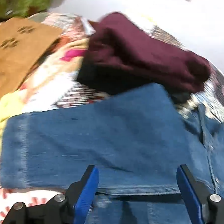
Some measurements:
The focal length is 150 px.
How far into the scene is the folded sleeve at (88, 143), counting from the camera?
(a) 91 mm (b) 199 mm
b
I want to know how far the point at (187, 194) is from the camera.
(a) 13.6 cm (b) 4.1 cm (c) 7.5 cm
c
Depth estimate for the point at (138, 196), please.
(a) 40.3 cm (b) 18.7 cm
b
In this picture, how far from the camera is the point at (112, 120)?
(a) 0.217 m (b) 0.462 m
a
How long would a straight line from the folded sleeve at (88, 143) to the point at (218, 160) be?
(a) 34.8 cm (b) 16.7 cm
a
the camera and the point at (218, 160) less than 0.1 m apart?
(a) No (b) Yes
a
